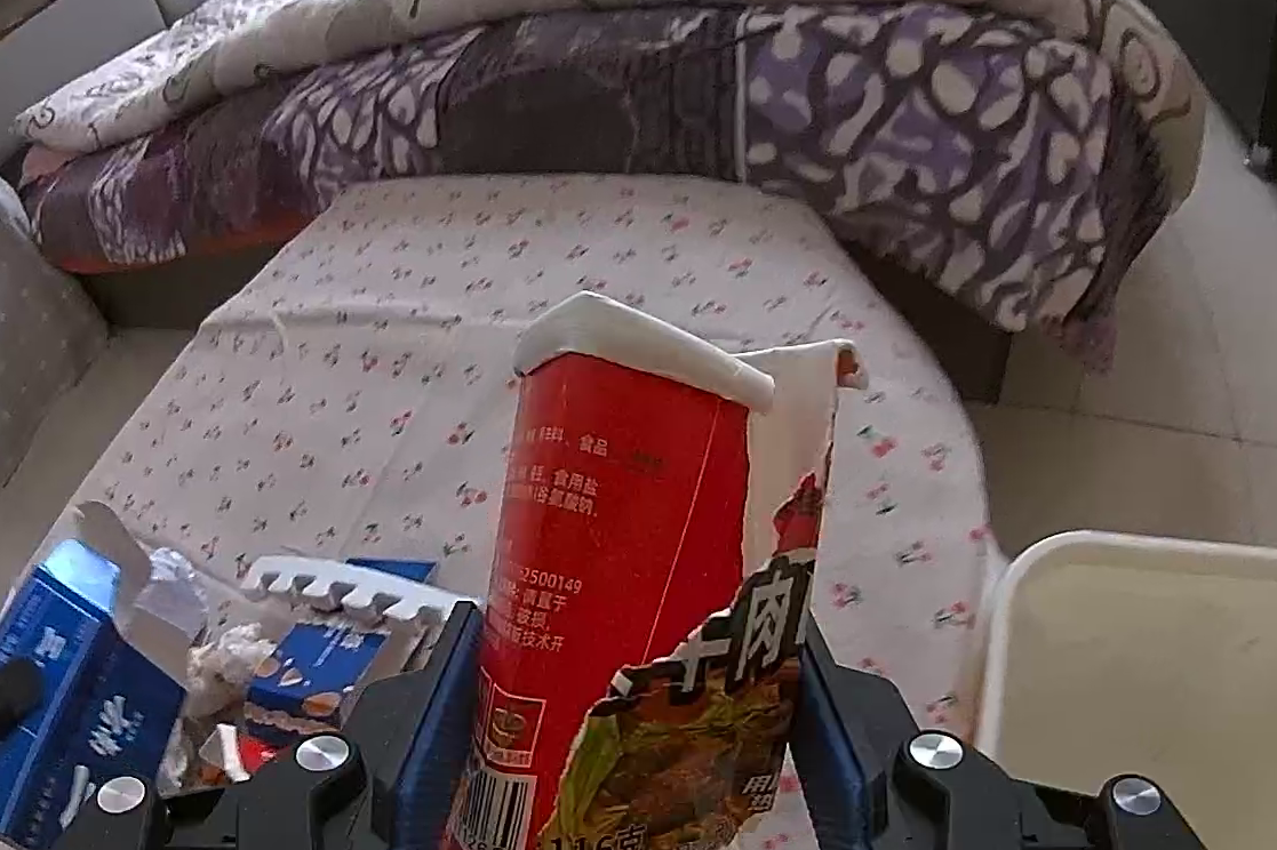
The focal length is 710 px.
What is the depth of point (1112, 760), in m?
0.310
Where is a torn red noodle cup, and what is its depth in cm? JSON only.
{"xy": [668, 470], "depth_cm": 9.2}
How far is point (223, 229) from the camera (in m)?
0.752
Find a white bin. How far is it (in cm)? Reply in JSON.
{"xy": [1157, 697], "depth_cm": 30.7}
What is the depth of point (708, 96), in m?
0.464
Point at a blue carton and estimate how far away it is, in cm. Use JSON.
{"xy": [109, 707], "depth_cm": 19.4}
